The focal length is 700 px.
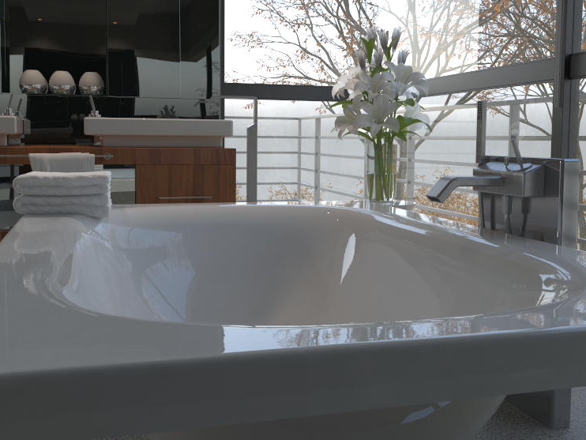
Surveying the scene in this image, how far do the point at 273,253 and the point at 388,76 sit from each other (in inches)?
37.1

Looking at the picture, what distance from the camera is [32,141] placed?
3784 mm

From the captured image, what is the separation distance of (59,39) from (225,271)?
6.98 feet

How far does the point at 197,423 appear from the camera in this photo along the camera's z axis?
2.72 feet

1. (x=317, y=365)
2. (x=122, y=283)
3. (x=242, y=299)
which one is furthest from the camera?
(x=242, y=299)

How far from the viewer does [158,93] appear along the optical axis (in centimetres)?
392

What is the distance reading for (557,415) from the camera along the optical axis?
6.12 ft

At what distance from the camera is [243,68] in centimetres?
648

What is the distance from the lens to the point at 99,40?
4.02 m

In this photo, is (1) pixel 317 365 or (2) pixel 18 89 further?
(2) pixel 18 89

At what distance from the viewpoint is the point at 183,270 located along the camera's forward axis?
2535 millimetres

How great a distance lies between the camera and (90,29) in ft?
13.1

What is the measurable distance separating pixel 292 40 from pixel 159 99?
9.91 ft

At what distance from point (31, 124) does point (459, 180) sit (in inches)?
105

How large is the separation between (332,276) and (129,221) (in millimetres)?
740

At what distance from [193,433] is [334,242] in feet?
4.71

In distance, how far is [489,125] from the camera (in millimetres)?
4813

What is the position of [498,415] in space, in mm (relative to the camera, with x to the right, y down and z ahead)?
(572, 542, 1963)

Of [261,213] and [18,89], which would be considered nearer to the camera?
[261,213]

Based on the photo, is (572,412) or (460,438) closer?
(460,438)

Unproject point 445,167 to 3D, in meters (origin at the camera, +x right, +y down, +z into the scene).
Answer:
(1.18, -0.41, 5.38)

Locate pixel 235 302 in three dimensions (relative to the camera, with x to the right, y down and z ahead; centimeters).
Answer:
(-21, 30, 255)

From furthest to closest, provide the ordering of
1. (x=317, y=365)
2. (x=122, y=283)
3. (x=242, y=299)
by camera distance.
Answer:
(x=242, y=299)
(x=122, y=283)
(x=317, y=365)
